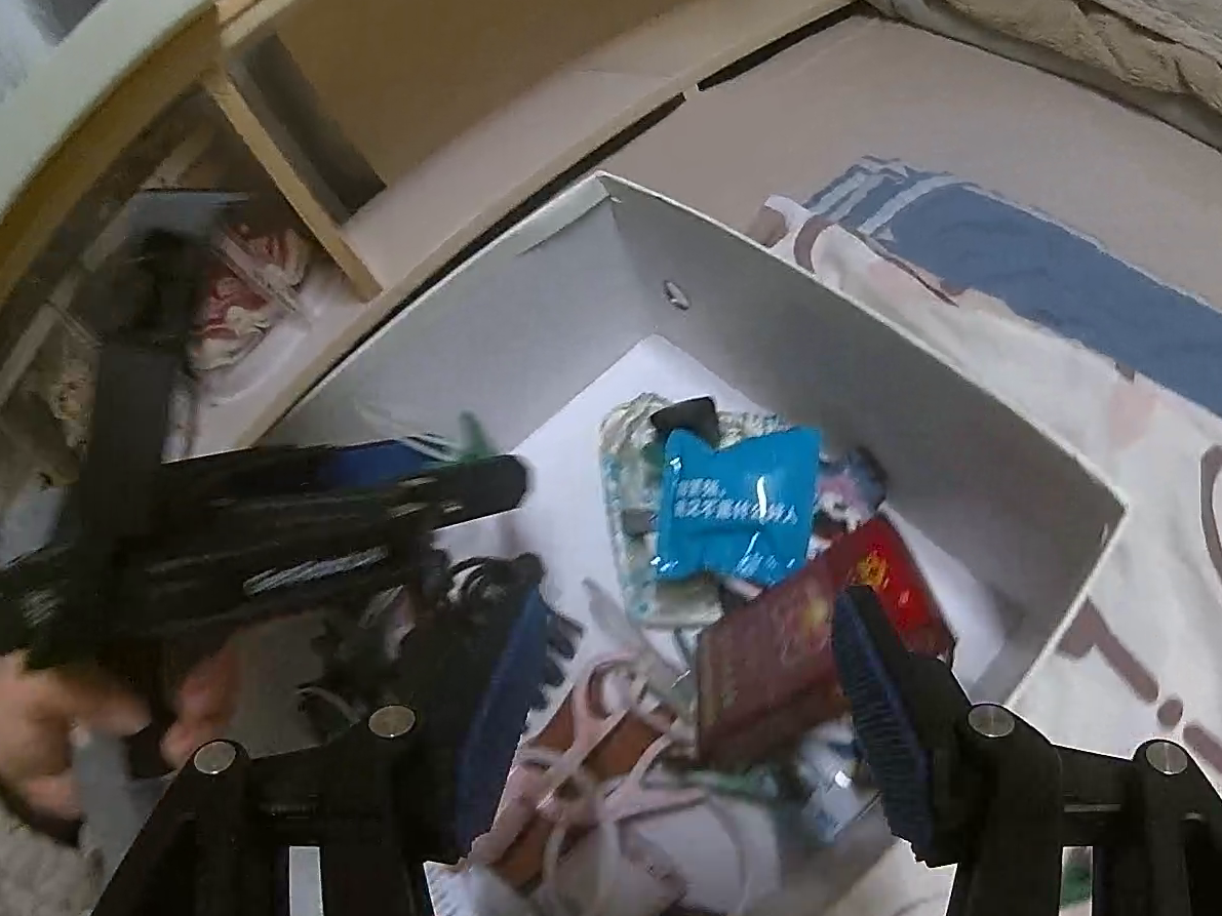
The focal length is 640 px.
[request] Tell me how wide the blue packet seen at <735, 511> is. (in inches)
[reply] 2.4 in.
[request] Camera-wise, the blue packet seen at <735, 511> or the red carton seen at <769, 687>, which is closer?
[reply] The red carton.
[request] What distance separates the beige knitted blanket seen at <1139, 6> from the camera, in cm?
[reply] 35.1 cm.
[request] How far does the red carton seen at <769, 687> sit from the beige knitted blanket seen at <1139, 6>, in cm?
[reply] 60.7 cm.
